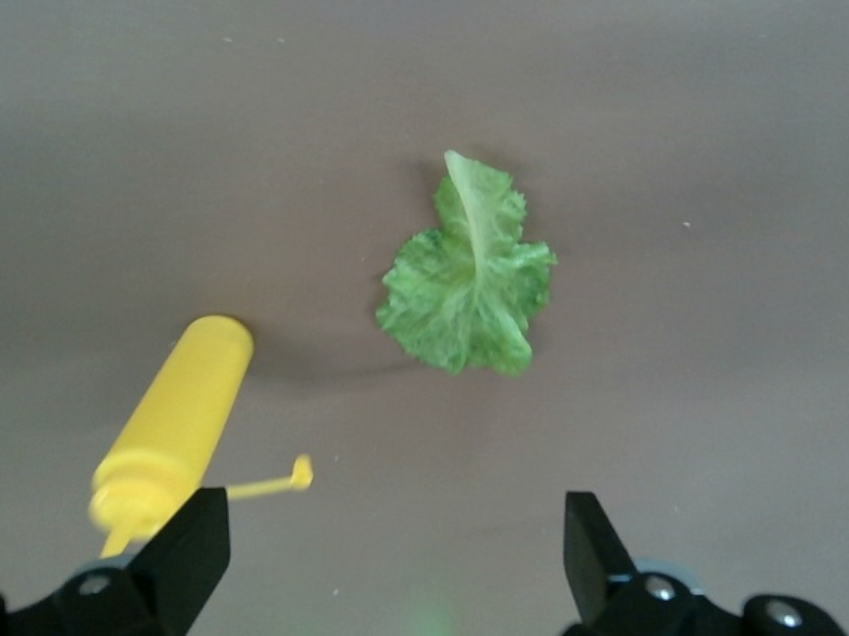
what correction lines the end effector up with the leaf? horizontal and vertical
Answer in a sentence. The alignment correction needed for the leaf in the end effector's frame is 0.032m to the right and 0.041m up.
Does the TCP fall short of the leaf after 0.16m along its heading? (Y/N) Y
